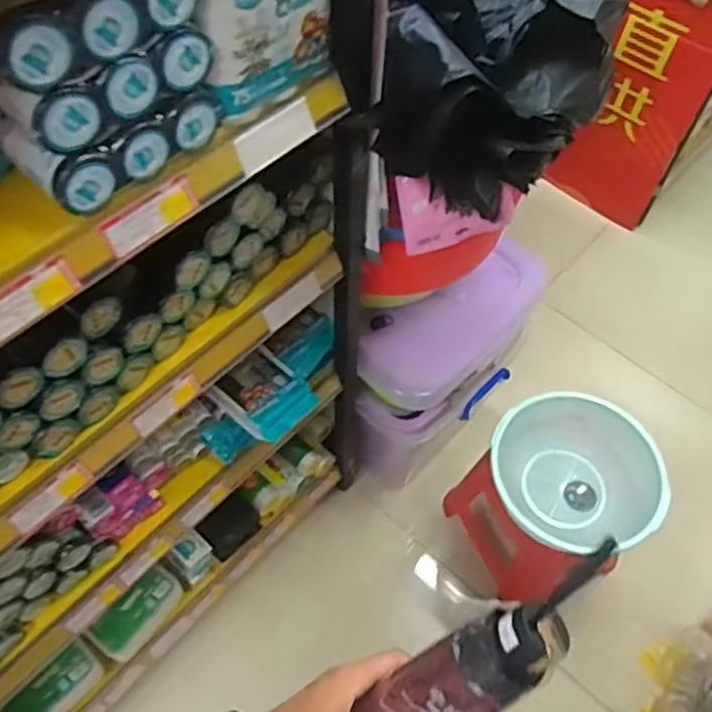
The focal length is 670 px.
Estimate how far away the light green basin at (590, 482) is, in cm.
129.5
